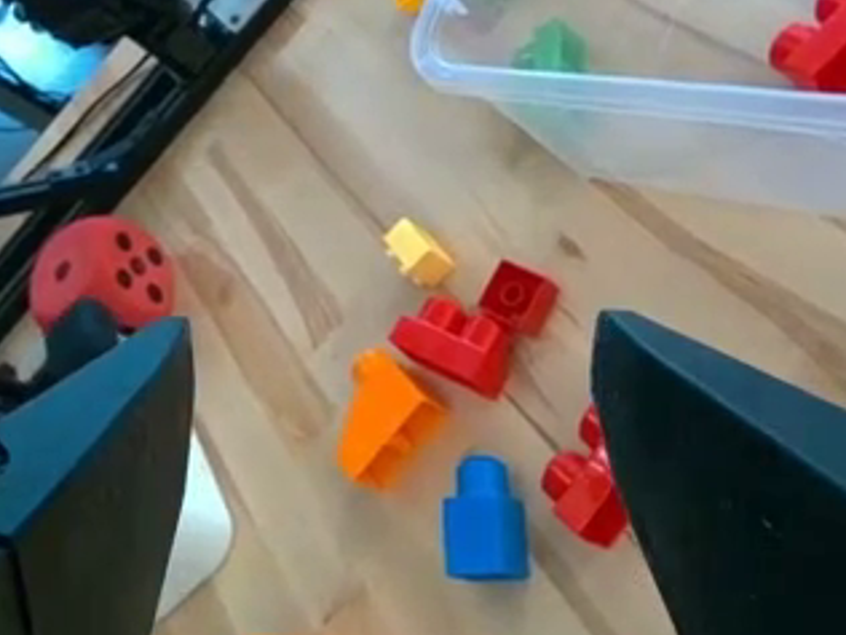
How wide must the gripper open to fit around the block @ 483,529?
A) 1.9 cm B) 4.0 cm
B)

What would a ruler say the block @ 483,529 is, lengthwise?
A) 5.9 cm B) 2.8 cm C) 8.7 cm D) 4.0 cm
A)

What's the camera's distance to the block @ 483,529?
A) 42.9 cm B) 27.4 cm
A)

